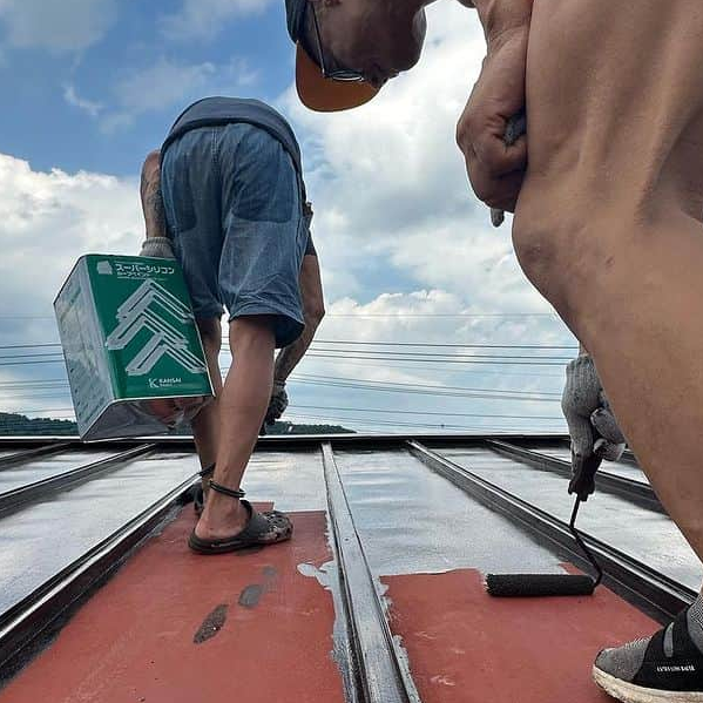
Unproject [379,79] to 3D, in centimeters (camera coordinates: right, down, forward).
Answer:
(7, -69, 170)

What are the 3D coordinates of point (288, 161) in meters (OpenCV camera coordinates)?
(-0.18, -0.54, 1.91)

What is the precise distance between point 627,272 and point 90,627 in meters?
1.02

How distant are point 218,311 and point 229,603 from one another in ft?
3.25

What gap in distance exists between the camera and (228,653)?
3.33 feet

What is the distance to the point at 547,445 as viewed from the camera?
3955 mm

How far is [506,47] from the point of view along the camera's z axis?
682 millimetres

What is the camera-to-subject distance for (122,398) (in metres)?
1.68

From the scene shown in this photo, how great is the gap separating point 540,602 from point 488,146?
875 mm

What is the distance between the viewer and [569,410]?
2.76 feet

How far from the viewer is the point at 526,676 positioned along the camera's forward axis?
0.92 metres

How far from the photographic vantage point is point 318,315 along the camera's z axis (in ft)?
8.19

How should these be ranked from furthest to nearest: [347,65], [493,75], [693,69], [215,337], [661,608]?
[215,337]
[347,65]
[661,608]
[493,75]
[693,69]

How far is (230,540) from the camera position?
63.0 inches

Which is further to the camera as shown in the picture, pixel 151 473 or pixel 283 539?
pixel 151 473

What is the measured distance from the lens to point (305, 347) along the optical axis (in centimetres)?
244

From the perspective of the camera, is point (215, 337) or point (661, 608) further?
point (215, 337)

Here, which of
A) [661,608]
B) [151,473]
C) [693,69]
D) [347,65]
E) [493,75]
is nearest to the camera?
[693,69]

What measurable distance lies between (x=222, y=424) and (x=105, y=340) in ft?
1.20

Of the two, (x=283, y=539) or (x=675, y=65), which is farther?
(x=283, y=539)

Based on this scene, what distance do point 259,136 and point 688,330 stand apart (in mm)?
1563

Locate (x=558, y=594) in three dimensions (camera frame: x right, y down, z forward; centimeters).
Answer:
(38, 45, 123)

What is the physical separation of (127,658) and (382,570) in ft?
1.86
